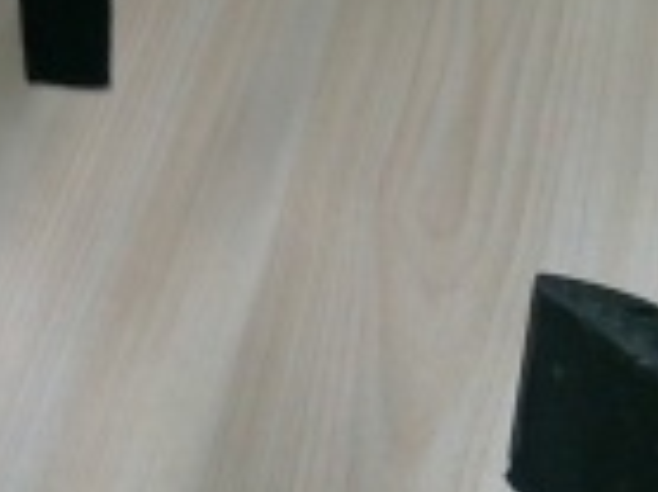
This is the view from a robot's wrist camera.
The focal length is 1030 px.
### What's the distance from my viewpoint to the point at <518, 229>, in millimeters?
Around 236mm.

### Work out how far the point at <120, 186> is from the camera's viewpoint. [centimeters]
Around 23.1cm.

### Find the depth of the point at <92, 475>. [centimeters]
Around 19.3cm.

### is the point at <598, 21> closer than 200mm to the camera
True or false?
False.

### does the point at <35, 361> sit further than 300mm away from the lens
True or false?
False.

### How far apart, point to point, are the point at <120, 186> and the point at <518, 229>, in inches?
Around 3.5in.

